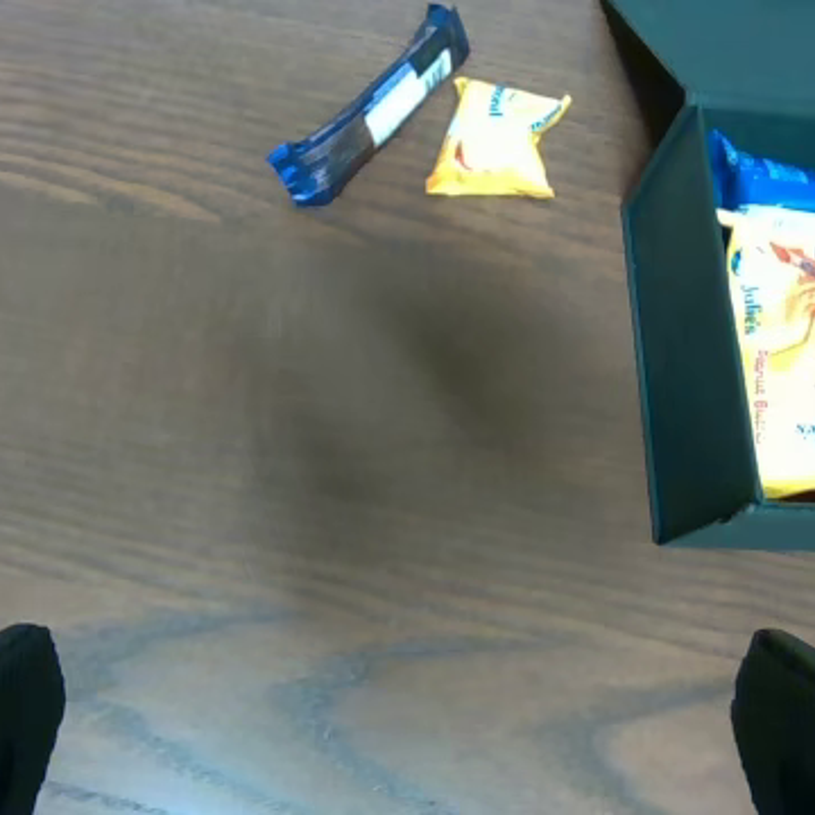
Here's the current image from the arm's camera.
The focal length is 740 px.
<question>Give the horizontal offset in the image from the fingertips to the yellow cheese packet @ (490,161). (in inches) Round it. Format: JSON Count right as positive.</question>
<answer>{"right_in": 2}</answer>
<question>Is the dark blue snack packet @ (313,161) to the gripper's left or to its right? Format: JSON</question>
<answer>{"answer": "left"}</answer>
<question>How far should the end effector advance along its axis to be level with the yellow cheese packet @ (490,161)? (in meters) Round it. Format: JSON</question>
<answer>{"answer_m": 0.31}</answer>
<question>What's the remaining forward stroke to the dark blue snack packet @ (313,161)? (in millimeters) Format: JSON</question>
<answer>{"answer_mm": 299}</answer>
